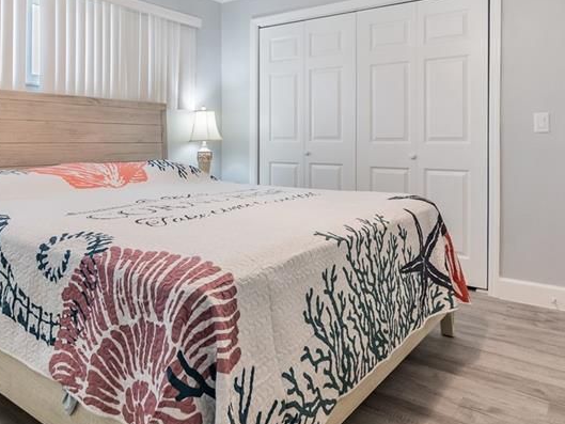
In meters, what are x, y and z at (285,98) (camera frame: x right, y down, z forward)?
(0.01, -0.98, 3.97)

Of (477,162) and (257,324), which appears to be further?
(477,162)

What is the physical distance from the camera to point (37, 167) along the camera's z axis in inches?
102

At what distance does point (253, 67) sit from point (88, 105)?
1644 millimetres

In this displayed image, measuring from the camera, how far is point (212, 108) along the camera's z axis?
417 centimetres

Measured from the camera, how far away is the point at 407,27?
134 inches

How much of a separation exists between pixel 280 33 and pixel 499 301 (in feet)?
8.37

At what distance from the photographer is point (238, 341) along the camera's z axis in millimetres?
1043

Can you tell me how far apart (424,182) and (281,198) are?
5.22ft

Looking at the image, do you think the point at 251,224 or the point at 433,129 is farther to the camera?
the point at 433,129

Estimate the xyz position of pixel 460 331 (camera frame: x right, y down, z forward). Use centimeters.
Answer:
(90, 60, 272)

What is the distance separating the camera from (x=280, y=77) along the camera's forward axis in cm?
397

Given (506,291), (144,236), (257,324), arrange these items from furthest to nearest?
(506,291)
(144,236)
(257,324)

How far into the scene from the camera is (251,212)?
1.84 metres

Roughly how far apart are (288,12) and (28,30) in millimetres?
2127

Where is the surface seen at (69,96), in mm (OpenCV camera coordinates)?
(-1386, -750, 2794)

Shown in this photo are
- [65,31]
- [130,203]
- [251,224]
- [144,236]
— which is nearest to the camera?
[144,236]

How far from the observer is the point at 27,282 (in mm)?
1363

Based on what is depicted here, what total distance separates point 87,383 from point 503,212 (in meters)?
2.84

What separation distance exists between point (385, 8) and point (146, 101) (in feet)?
6.26

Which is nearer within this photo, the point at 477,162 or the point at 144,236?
the point at 144,236

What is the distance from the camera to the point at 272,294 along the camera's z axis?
3.91 feet

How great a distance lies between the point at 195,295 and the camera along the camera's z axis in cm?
103
